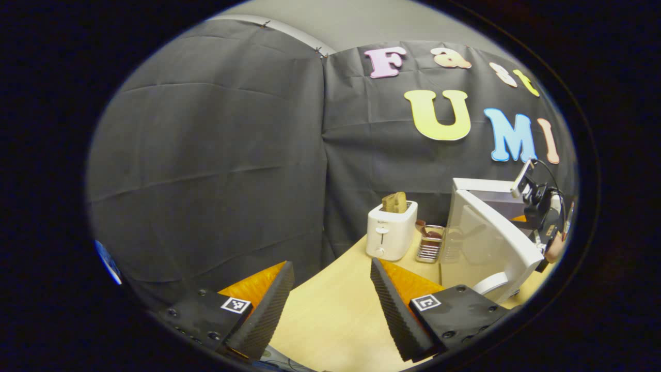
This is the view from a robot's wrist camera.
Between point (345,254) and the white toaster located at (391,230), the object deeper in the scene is point (345,254).
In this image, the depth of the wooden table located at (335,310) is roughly 0.288 metres.
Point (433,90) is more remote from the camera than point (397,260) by 0.112 metres.
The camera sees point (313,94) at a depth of 0.813 metres.
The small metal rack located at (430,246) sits 0.443 metres from the camera.
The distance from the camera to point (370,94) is 0.795 metres.
